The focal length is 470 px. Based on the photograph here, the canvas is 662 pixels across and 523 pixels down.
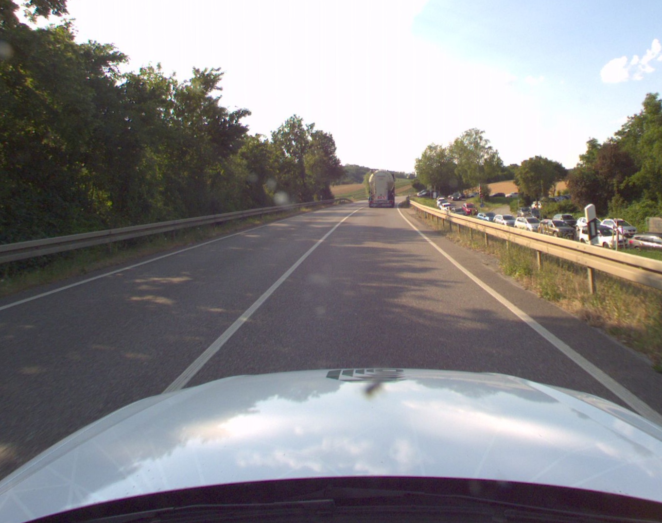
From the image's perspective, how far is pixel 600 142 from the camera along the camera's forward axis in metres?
59.1

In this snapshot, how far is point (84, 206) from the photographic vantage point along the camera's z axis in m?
15.8

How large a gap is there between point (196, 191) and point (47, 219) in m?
11.9

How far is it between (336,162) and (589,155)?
34906mm

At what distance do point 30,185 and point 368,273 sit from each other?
11590mm

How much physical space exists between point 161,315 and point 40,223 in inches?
347

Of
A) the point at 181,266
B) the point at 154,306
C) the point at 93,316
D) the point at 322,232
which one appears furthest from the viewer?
the point at 322,232

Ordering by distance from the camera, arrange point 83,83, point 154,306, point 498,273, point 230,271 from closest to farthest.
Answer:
point 154,306, point 498,273, point 230,271, point 83,83

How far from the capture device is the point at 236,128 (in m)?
24.4

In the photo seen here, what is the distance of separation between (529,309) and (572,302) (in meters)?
0.64

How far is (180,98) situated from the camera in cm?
2317

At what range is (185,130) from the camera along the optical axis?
73.4 feet

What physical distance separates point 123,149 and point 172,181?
13.9ft

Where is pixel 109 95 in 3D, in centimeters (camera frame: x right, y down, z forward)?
(-746, -555, 1572)

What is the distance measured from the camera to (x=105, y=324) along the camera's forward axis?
243 inches

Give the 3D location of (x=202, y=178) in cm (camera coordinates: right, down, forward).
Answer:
(-695, -453, 2583)

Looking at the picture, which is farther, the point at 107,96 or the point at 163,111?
the point at 163,111

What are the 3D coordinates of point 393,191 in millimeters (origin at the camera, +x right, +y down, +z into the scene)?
(7626, -8323, 55727)

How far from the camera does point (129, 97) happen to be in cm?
1570

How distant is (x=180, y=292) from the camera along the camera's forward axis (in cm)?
803

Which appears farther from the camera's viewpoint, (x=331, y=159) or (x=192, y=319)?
(x=331, y=159)

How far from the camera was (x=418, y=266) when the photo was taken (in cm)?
1041

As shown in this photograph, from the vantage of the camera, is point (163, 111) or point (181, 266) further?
point (163, 111)
